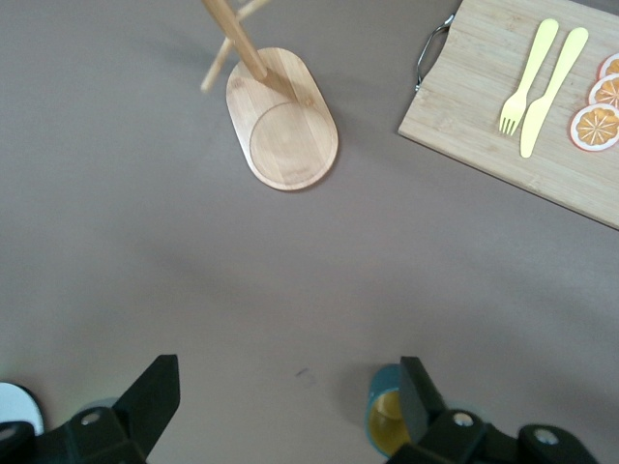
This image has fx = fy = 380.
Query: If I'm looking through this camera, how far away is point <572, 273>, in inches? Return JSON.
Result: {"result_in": 18.7}
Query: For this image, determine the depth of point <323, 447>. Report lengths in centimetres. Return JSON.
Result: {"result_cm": 51.6}
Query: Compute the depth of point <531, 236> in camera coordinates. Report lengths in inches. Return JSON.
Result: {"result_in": 19.1}
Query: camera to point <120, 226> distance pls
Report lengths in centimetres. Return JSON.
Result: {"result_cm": 58.7}
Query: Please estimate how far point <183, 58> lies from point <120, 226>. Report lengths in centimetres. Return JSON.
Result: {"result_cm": 28.2}
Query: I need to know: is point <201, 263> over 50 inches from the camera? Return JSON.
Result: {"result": false}
